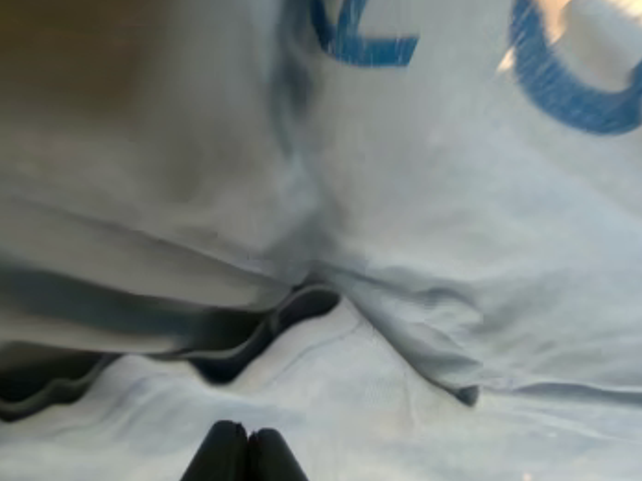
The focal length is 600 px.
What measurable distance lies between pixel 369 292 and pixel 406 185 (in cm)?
3.3

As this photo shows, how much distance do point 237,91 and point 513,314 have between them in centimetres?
10.6

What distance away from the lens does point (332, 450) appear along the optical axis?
20.0cm

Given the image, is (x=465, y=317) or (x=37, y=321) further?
(x=465, y=317)

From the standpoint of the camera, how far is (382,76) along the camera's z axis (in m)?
0.125

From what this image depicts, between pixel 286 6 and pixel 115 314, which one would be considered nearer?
pixel 286 6

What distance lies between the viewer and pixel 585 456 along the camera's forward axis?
0.238 metres

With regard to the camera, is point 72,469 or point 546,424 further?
point 546,424

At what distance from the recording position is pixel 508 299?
0.572 ft

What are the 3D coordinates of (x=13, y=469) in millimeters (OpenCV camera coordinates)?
(-94, 70, 173)

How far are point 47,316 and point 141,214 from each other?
1.56 inches

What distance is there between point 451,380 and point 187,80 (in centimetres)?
12.8

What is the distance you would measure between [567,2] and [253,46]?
62 mm

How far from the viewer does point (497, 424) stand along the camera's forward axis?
215 mm

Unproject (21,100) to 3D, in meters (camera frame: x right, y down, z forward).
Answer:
(-0.058, -0.027, 0.110)

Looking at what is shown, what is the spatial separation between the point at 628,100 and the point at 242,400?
124 millimetres

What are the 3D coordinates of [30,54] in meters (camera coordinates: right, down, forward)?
(-0.055, -0.035, 0.106)

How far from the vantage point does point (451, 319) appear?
174 millimetres

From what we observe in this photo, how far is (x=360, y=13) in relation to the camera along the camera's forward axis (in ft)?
0.382

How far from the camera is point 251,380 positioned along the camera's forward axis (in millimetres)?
169

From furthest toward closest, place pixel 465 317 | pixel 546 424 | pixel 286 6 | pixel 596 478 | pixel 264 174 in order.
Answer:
pixel 596 478 > pixel 546 424 > pixel 465 317 > pixel 264 174 > pixel 286 6

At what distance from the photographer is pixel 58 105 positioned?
0.370 feet

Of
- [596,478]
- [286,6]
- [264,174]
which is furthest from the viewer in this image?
[596,478]
